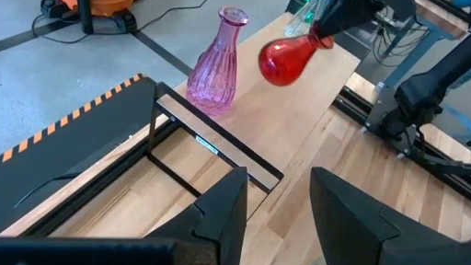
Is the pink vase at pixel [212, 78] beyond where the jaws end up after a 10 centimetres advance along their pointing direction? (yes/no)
yes
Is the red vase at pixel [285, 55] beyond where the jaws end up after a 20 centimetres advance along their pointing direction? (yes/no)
yes
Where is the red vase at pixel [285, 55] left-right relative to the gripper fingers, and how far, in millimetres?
Looks like 29 millimetres right.
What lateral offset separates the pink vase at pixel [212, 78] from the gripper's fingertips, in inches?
2.7 inches left, approximately.
